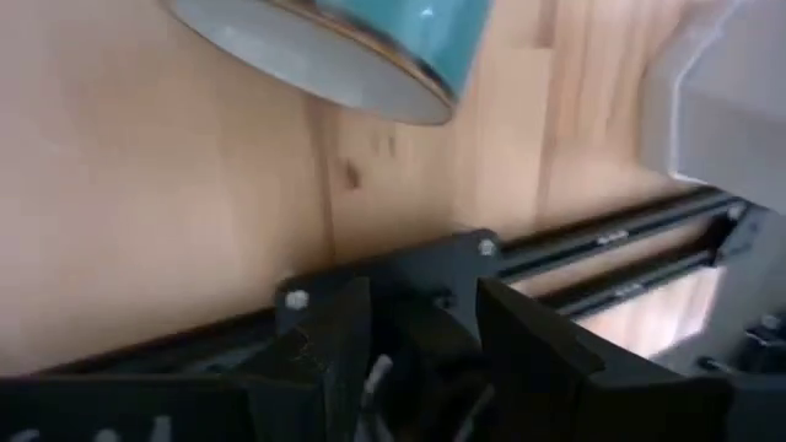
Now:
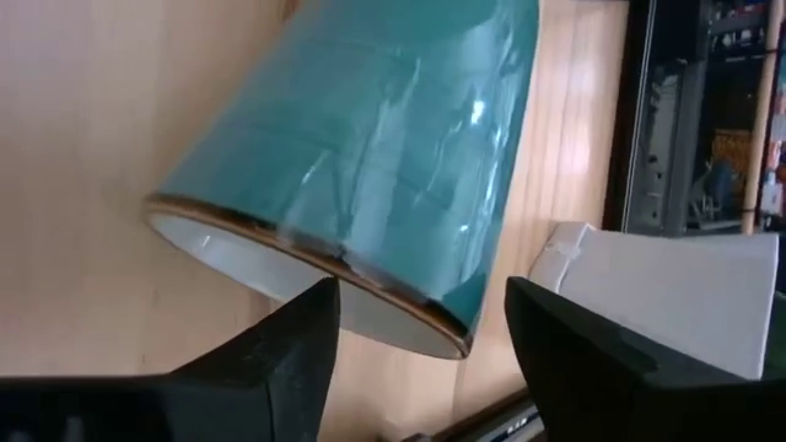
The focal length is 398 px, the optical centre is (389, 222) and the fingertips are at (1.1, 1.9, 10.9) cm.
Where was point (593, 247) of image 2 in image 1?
[740, 27]
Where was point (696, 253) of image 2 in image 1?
out of view
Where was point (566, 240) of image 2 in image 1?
[701, 22]
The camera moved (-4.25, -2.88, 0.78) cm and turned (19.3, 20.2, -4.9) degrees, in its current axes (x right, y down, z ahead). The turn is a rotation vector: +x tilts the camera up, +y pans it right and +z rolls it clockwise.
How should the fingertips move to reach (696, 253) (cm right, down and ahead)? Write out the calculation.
Same point in image 1: out of view, so can't triangulate
Depth ~ 25.8 cm
Right of the camera ~ 20.2 cm
Down from the camera ~ 2.0 cm
Offset = (right, down, depth) - fingertips = (20.2, 2.0, 25.8) - (1.1, 1.9, 10.9) = (19.1, 0.1, 14.9) cm
Between the fingers? no
